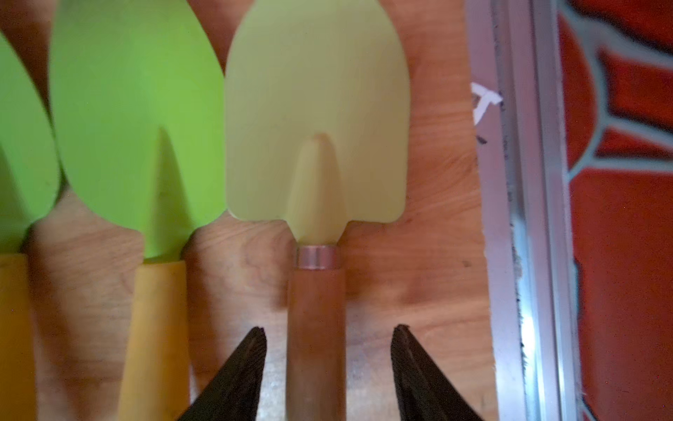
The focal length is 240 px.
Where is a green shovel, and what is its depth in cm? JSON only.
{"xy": [134, 127], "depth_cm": 9.4}
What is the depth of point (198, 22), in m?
0.09
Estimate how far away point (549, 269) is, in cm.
14.5
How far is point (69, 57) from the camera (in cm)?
9.1
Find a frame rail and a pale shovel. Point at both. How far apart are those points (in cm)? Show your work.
Frame rail: pixel (524, 219), depth ≈ 14.2 cm
Pale shovel: pixel (317, 145), depth ≈ 9.7 cm
Offset across the image ≈ 12.6 cm
Depth offset = 14.2 − 9.7 = 4.5 cm
Straight-line distance = √(offset across the image² + depth offset²) = √(12.6² + 4.5²) = 13.4 cm
